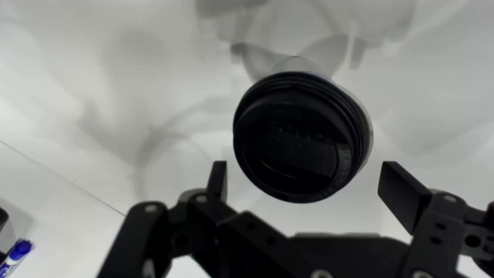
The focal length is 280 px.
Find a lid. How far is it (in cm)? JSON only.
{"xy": [293, 143], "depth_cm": 15.0}
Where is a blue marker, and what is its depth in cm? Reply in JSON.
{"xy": [17, 252], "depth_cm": 36.1}
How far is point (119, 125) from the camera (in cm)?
27.2
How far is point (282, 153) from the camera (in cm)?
15.7
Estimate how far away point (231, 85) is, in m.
0.244
